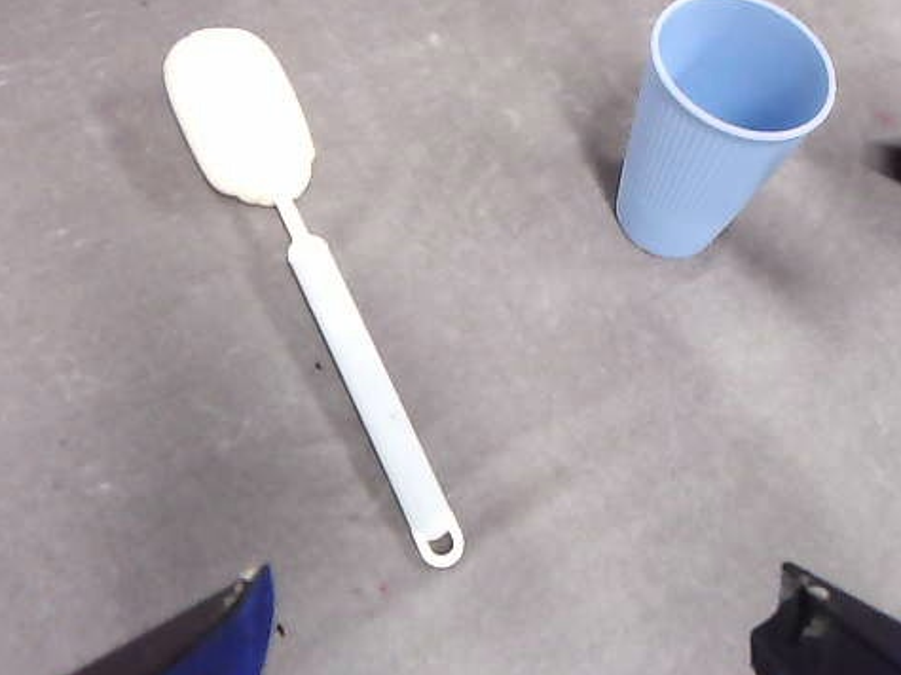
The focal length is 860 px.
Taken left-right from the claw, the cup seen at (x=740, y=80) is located 4.1 inches right.
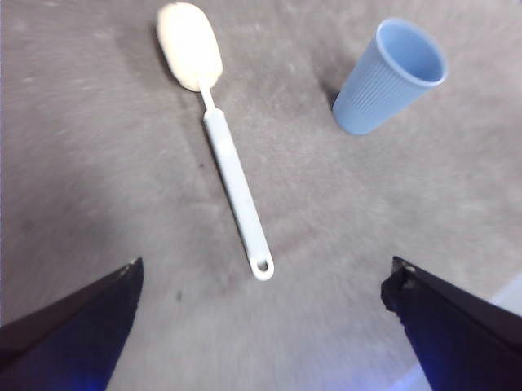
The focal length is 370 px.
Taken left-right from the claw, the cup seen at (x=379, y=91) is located 4.3 inches right.
